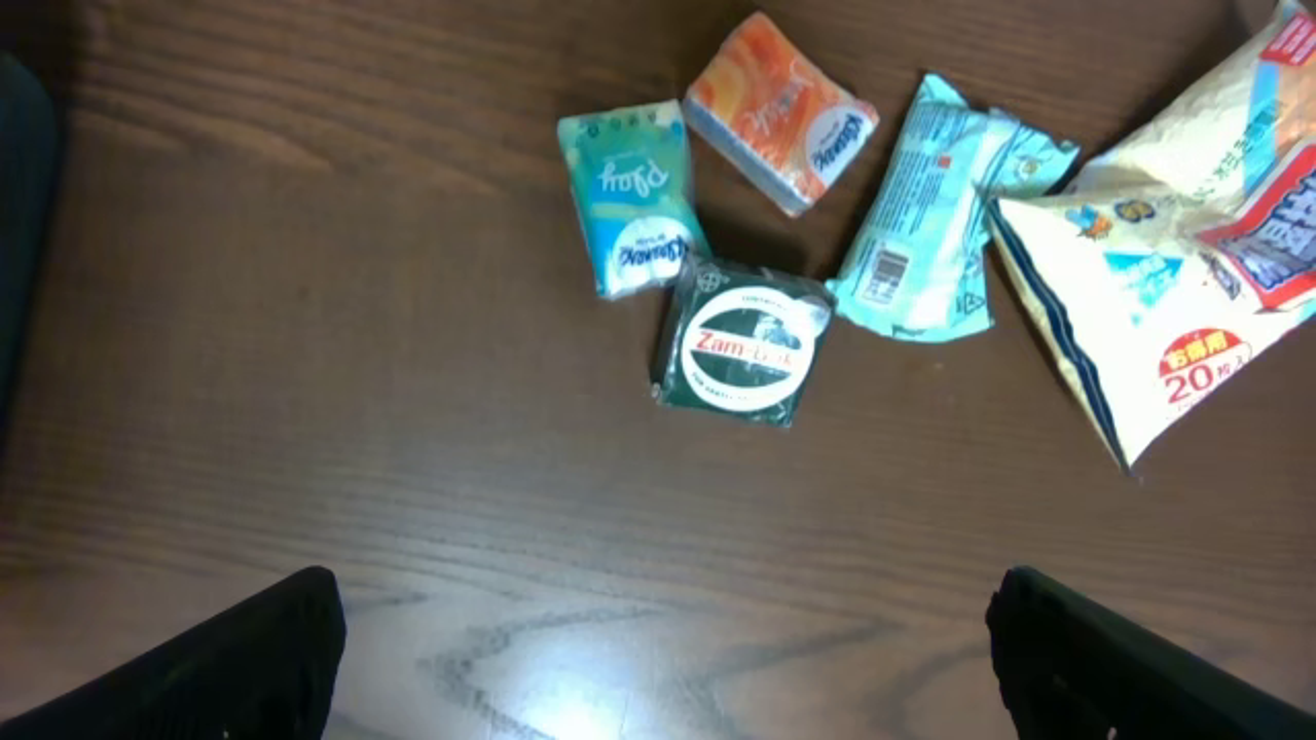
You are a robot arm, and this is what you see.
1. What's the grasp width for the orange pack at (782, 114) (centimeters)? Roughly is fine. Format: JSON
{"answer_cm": 7}
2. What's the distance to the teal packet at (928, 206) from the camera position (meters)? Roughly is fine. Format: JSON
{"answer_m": 0.29}
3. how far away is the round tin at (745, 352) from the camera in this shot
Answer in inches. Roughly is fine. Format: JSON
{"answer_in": 11}
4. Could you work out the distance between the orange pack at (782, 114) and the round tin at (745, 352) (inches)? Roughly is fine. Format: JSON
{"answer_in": 4}
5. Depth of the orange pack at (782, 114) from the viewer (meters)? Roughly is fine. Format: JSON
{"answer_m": 0.28}
